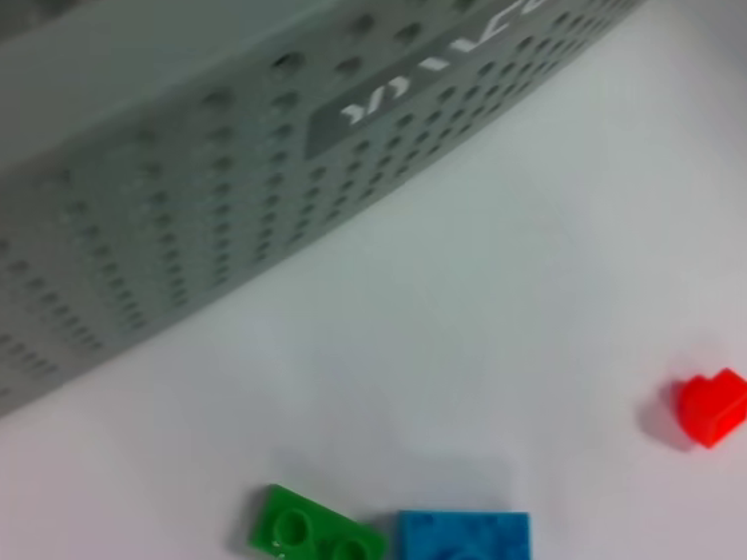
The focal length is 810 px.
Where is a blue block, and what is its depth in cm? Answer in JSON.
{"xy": [463, 537], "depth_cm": 20.4}
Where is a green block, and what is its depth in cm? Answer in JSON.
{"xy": [313, 529], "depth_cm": 19.9}
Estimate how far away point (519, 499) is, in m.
0.22
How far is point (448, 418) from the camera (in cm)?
21.9
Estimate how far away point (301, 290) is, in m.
0.22
